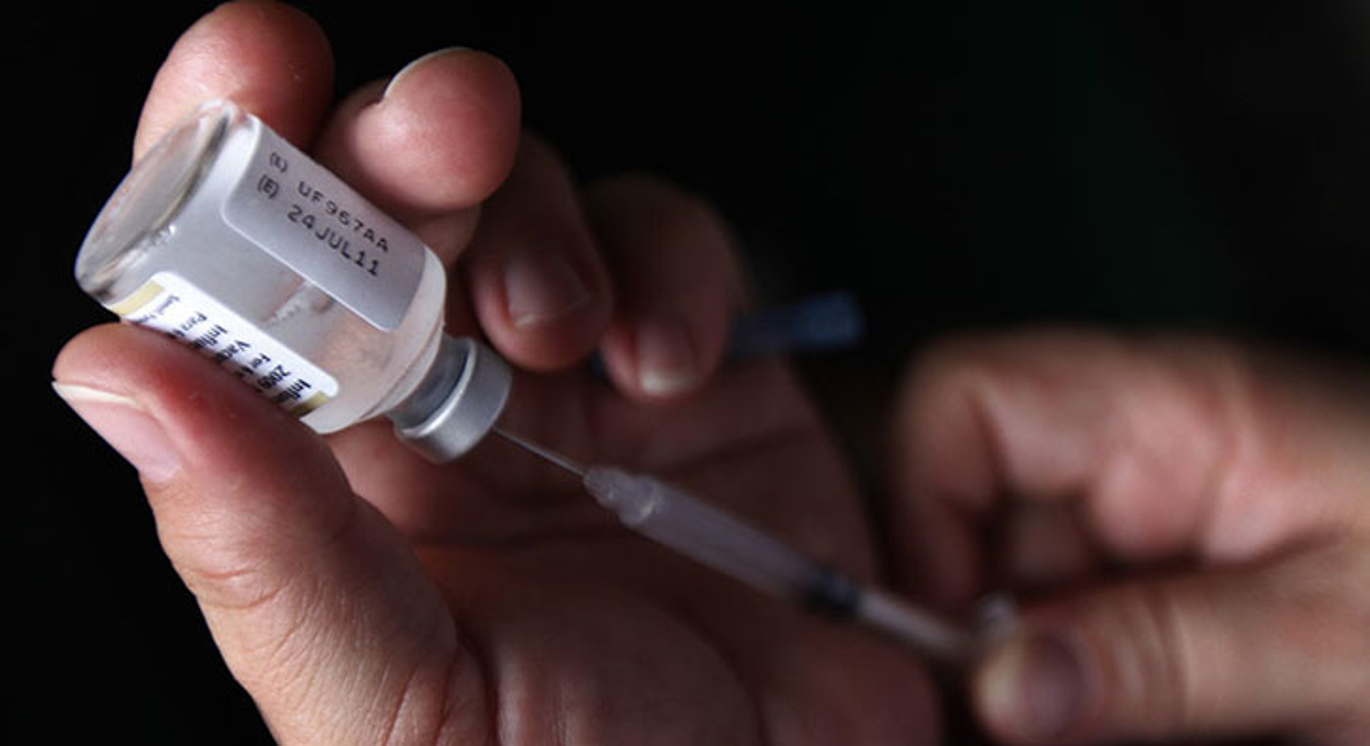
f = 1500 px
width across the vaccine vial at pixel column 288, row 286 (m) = 0.023
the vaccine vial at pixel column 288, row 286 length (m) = 0.046
